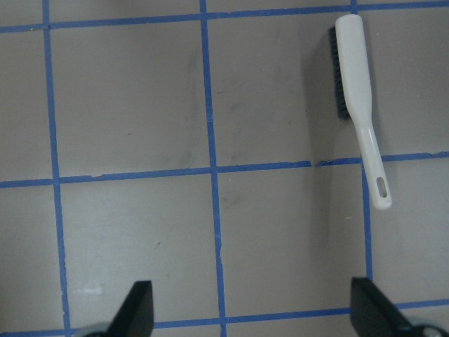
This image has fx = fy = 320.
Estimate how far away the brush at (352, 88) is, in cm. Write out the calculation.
Real span ~ 28.7 cm
Edges: (341, 17), (372, 204)
Span in pixels = sqrt((372 - 341)**2 + (204 - 17)**2) = 190 px
Depth = focal length * real span / span in pixels = 320 * 28.7 / 190 = 48.3 cm
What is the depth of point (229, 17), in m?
0.50
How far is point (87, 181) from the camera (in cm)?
50.4
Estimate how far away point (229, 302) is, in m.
0.51
